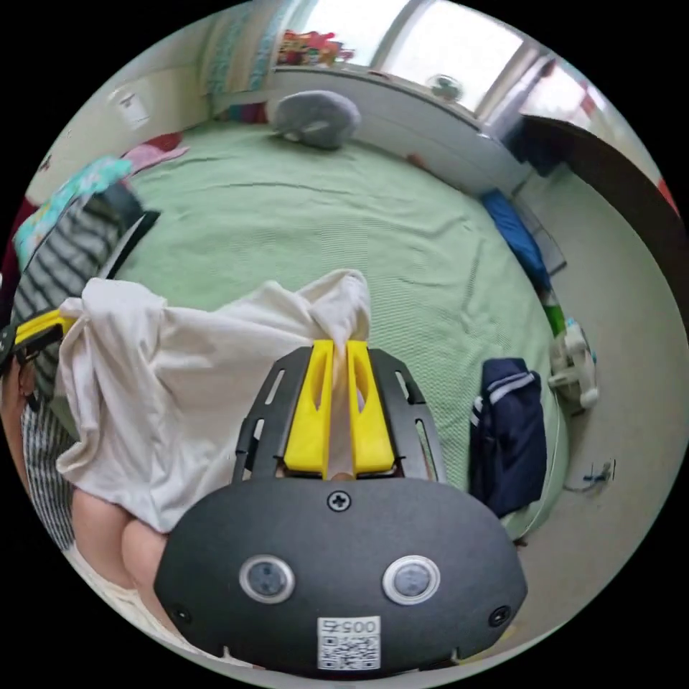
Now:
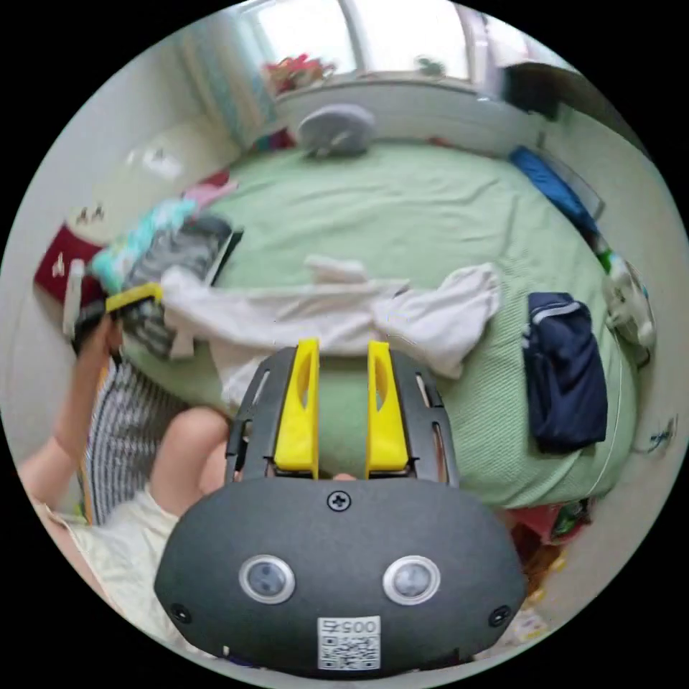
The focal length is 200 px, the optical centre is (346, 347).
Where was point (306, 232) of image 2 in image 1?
[234, 233]
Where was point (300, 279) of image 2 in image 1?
[211, 301]
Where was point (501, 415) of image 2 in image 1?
hidden
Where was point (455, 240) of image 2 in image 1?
[417, 283]
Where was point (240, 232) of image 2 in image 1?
[155, 215]
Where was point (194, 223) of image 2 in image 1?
[100, 199]
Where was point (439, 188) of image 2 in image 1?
[406, 212]
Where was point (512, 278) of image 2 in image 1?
[470, 339]
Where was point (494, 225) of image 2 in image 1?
[459, 269]
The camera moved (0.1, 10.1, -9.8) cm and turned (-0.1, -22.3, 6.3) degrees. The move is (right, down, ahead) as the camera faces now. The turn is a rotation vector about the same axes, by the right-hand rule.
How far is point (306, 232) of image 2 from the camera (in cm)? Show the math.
In image 1: (234, 233)
Lens distortion: too large to triangulate
Depth ≈ 48.4 cm
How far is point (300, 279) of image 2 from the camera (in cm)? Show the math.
In image 1: (211, 301)
Lens distortion: too large to triangulate
Depth ≈ 42.5 cm
